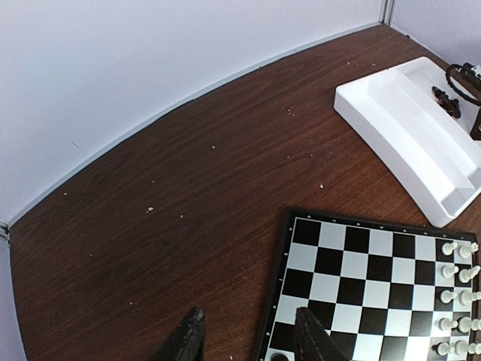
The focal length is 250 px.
how should the end effector move to reach the white tray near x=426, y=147, relative to itself Right: 0.291 m; up: 0.007 m; forward: 0.278 m.
how far is the board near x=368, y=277 away from the gripper tips About 0.223 m.
How far left or right of the fingertips is the small pawn near x=448, y=248? Right: 0.257 m.
Suppose you drive the end effector forward by 0.2 m. Would you still come up short of the small pawn near x=448, y=248? No.
